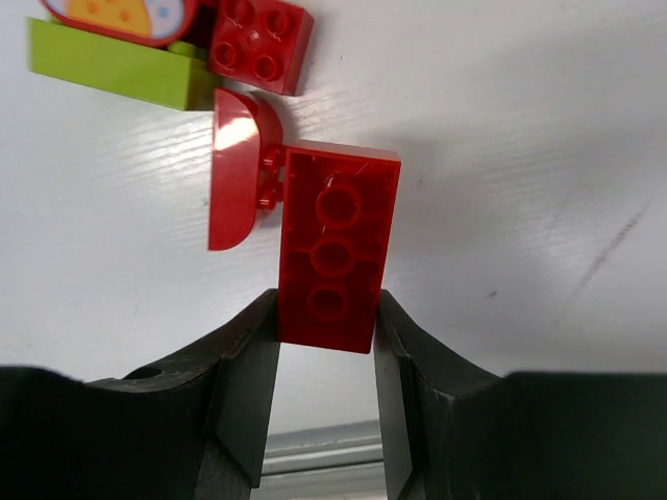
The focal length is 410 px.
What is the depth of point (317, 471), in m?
0.238
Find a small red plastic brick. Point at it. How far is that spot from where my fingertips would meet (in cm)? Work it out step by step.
Where the fingertips would meet: at (326, 299), depth ~ 14.9 cm
Small red plastic brick: at (341, 188), depth ~ 11.8 cm
Ahead = object depth - fingertip depth = 11.8 - 14.9 = -3.1 cm
Right of the fingertips ~ 0.5 cm
Down from the fingertips ~ -3.6 cm
Distance = sqrt(ahead**2 + right**2 + down**2) = sqrt((-3.1)**2 + 0.5**2 + (-3.6)**2) = 4.8 cm
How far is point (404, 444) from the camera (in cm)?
6.8
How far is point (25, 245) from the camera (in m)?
0.215
